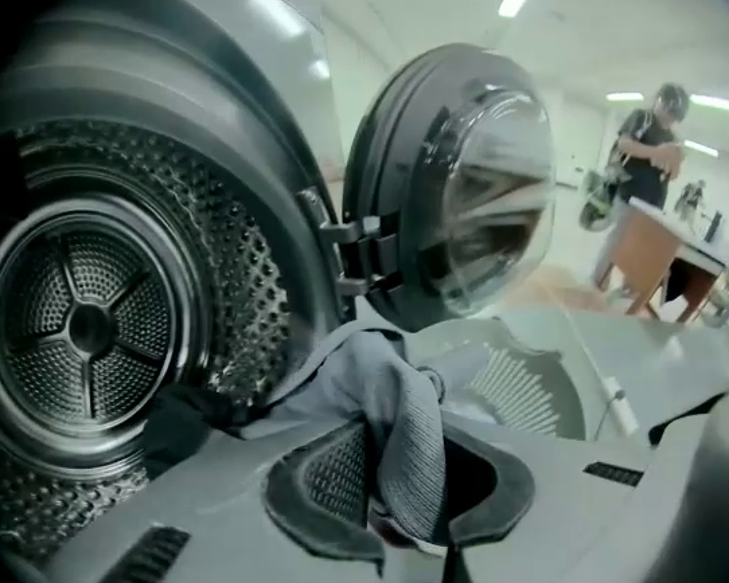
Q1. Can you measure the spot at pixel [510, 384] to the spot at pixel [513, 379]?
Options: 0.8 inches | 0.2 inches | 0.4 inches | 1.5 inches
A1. 0.8 inches

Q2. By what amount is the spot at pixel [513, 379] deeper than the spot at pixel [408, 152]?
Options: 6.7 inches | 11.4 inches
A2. 6.7 inches

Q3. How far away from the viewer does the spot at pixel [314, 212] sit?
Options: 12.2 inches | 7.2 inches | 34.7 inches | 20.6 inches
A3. 7.2 inches

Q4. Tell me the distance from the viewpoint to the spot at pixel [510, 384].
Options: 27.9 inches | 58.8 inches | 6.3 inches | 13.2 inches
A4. 13.2 inches

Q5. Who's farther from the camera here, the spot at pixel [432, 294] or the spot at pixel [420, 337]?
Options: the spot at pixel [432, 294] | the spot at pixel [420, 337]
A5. the spot at pixel [420, 337]

